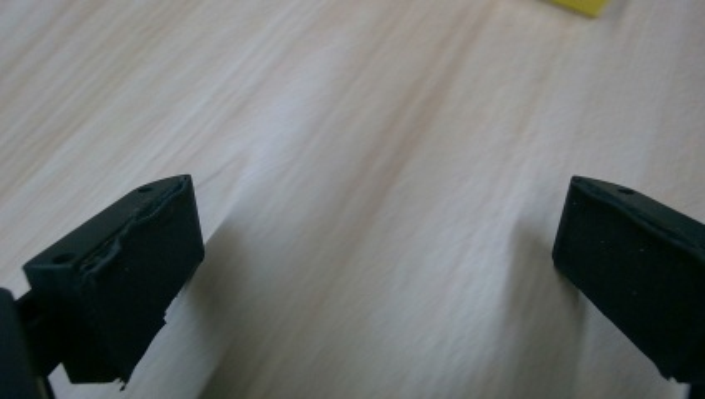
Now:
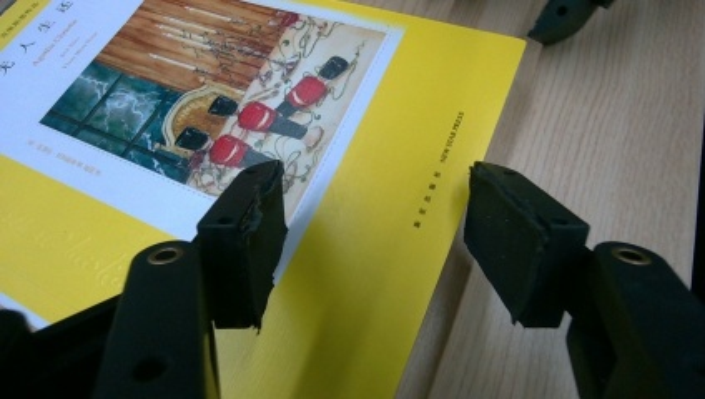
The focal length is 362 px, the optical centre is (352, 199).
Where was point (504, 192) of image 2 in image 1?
on the gripper
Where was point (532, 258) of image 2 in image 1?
on the gripper
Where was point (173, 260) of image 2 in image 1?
on the gripper
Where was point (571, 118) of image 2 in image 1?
out of view
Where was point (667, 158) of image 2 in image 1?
out of view
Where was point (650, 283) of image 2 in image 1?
on the gripper
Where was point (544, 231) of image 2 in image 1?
on the gripper
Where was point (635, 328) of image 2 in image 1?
on the gripper
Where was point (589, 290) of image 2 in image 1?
on the gripper
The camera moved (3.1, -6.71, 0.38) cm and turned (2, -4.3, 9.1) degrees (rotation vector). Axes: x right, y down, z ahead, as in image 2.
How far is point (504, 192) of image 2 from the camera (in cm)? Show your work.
Same point in image 1: it moves with the camera, so can't triangulate
Estimated depth: about 7.8 cm
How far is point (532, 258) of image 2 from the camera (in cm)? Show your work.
Same point in image 1: it moves with the camera, so can't triangulate
Estimated depth: about 6.7 cm
